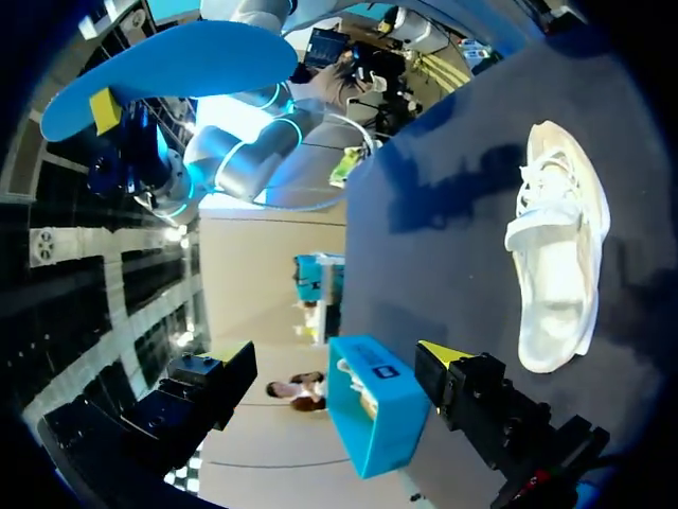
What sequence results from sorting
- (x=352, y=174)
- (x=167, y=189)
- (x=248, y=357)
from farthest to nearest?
(x=352, y=174)
(x=167, y=189)
(x=248, y=357)

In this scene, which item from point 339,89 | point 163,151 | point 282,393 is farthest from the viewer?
point 282,393

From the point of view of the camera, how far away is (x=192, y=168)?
0.299 metres

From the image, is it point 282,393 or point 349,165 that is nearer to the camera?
point 349,165

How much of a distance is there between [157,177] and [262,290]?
2.305 metres

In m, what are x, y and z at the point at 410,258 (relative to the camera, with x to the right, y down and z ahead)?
(0.182, -0.004, 0.536)

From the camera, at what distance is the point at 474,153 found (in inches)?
12.70

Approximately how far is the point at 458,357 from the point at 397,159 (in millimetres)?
621

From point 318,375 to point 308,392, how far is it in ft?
0.718

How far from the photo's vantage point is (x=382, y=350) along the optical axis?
1.977ft

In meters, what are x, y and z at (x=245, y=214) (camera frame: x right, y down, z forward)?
(-0.929, -0.455, 2.107)

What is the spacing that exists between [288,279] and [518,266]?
238.2cm

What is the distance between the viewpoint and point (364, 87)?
1.474m

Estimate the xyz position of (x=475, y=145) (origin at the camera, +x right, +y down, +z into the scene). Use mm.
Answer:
(254, -210, 317)

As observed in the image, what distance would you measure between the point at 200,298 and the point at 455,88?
7.074 m

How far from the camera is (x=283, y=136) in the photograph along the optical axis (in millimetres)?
407

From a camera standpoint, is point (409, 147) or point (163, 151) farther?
point (409, 147)

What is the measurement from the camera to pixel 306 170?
2035 millimetres

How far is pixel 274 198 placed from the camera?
202.3 cm

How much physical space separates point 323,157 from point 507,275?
6.846 ft

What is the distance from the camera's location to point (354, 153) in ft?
5.475

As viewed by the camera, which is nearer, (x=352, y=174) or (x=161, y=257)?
(x=352, y=174)

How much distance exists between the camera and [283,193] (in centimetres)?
203.4
